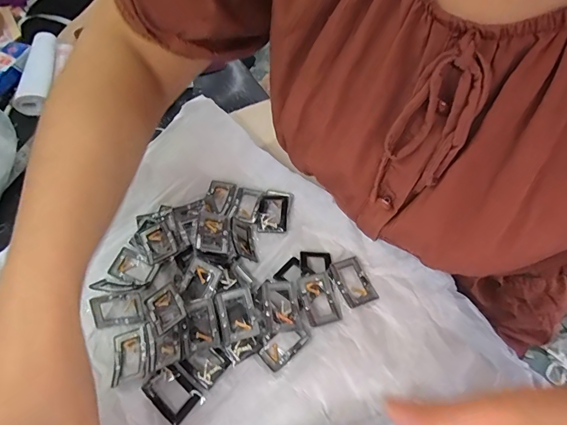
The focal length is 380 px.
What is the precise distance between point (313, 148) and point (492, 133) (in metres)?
0.128

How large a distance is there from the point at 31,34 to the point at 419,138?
628 millimetres

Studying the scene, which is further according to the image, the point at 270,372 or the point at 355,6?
the point at 270,372

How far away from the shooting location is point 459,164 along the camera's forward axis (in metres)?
0.216

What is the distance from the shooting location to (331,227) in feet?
1.196

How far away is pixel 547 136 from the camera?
191 millimetres

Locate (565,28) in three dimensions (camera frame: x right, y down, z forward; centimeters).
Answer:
(11.9, -7.8, 16.5)

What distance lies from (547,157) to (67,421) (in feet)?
0.887

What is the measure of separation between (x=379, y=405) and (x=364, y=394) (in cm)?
1.2

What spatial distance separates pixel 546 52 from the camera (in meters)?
0.173

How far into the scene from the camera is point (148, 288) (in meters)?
0.334

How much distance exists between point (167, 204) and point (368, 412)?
26.3 centimetres

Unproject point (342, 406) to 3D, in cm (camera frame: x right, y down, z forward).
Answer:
(4.3, 14.2, 27.9)

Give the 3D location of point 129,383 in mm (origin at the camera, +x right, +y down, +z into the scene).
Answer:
(-117, 130, 286)

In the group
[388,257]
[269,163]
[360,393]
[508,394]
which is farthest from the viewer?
[269,163]

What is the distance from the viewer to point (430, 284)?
33.0 centimetres

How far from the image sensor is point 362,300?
0.325 meters

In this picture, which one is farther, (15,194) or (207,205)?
(15,194)

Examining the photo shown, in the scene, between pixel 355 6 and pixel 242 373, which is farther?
pixel 242 373

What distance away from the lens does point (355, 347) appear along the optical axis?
0.985 ft

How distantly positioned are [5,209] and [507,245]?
0.485 meters

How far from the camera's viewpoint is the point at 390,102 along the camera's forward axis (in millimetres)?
229

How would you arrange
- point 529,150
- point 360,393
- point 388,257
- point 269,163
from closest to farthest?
1. point 529,150
2. point 360,393
3. point 388,257
4. point 269,163
